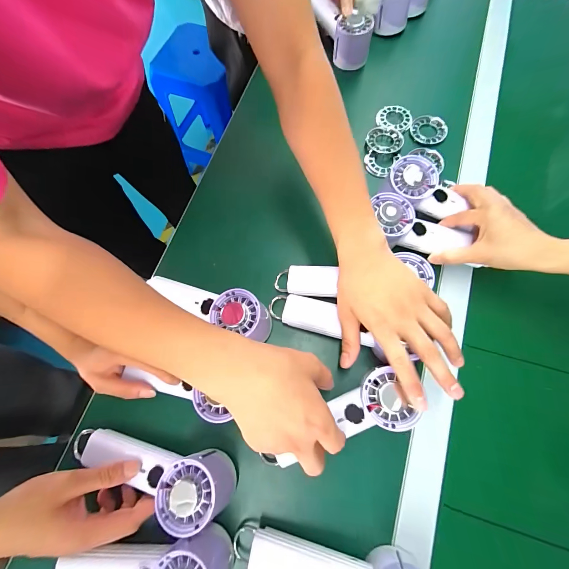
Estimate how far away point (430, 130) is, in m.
0.481
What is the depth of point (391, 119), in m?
0.490
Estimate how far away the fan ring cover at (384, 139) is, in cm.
48.0
